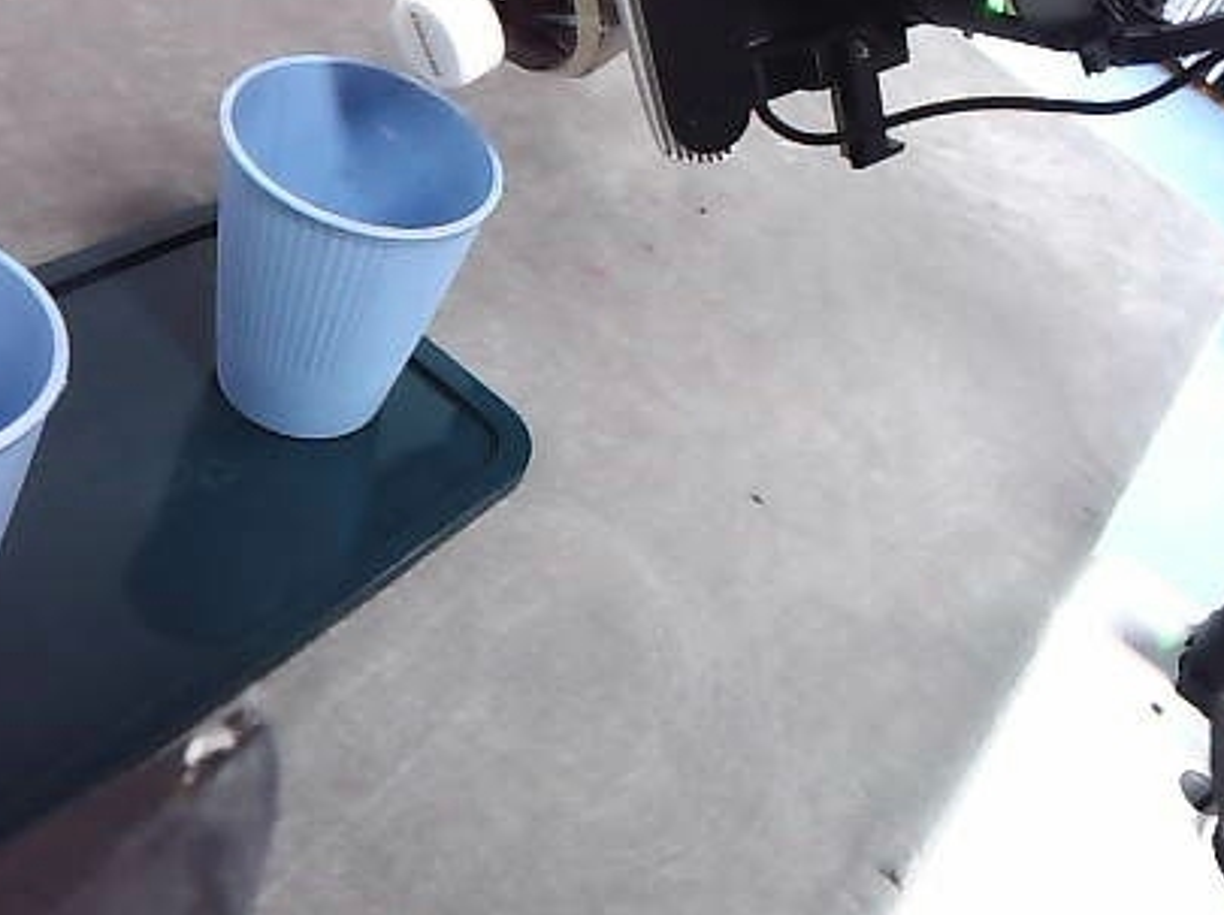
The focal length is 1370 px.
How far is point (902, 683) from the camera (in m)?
0.519
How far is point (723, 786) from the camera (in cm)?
45.4
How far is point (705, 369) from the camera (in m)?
0.601
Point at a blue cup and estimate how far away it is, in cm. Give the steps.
Position in the image: (358, 182)
Opposite edges: (353, 428), (363, 63)
Size in pixels = √((363 − 353)² + (428 − 63)²) = 365 px
Physical size ≈ 12.3 cm
Depth = focal length × physical size / size in pixels = 1370 × 12.3 / 365 = 46.2 cm
